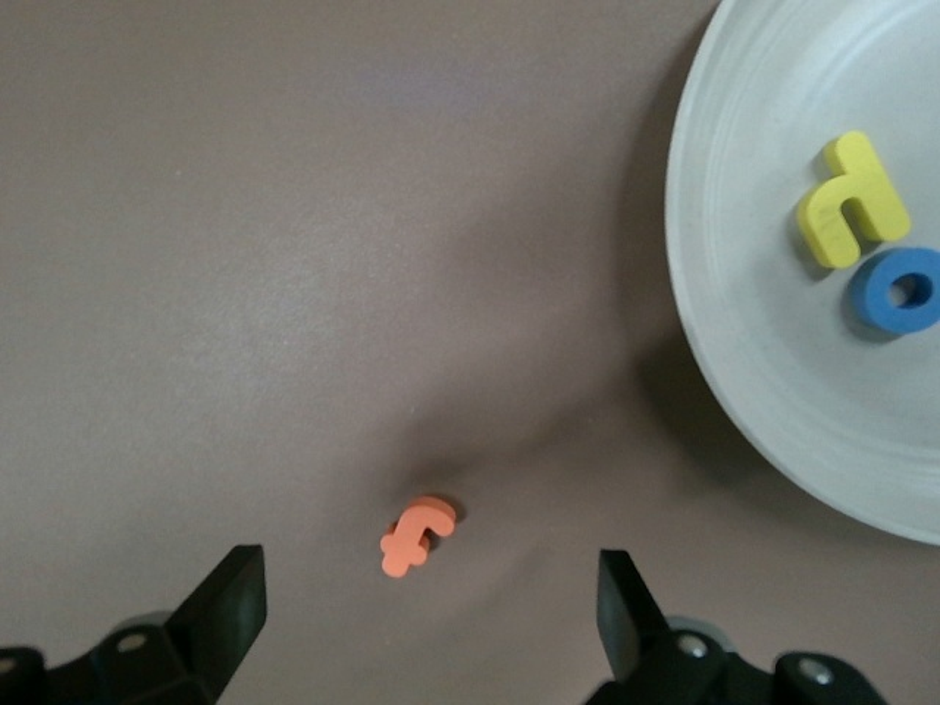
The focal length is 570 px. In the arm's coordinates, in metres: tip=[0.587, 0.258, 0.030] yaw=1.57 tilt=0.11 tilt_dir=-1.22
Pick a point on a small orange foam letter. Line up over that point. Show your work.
Small orange foam letter: pixel (406, 547)
Spot straight below the gripper: (449, 517)
Error right in the image ≈ -0.015 m
Error up in the image ≈ -0.011 m
Image right, in the arm's axes = (cos(yaw), sin(yaw)) = (cos(1.57), sin(1.57)) = (0.001, 1.000)
Image up, in the arm's axes = (-sin(yaw), cos(yaw)) = (-1.000, 0.001)
Move = error right · image right + error up · image up = -0.015 · (0.001, 1.000) + (-0.011) · (-1.000, 0.001) = (0.011, -0.015) m
Goal = tip + move = (0.587, 0.258) + (0.011, -0.015) = (0.598, 0.243) m
Length of the move = √(0.011² + (-0.015)²) = 0.019 m
Already lined up (within 0.02 m)? 0.019 < 0.02, so yes
